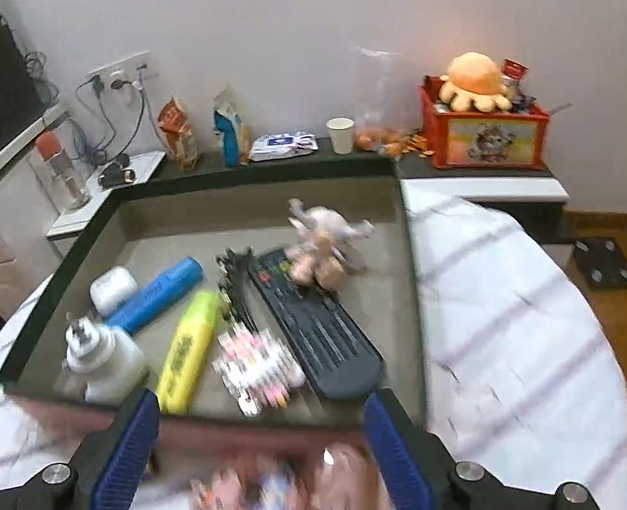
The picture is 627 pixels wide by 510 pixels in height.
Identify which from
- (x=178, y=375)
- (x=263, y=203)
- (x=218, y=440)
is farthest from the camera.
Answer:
(x=263, y=203)

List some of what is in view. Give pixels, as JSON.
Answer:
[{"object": "tray", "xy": [405, 267]}]

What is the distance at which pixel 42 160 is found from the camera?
0.958 m

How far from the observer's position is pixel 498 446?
19.1 centimetres

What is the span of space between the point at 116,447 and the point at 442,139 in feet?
3.299

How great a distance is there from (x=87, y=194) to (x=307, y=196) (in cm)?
99.9

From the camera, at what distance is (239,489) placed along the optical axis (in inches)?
6.87

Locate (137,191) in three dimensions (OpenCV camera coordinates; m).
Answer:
(-0.174, -0.067, 0.366)

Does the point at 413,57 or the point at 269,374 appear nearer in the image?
the point at 269,374

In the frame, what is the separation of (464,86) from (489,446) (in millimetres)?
928

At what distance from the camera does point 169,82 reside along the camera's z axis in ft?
3.548

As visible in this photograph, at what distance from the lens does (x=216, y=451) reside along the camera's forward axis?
0.198m

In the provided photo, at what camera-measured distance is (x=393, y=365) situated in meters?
0.239

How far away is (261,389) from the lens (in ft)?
0.701

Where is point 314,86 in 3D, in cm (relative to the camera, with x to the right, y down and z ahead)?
(1.5, -49.6, 108.8)

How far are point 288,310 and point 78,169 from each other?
1208 millimetres

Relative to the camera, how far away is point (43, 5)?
0.852 meters

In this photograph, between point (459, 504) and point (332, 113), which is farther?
point (332, 113)
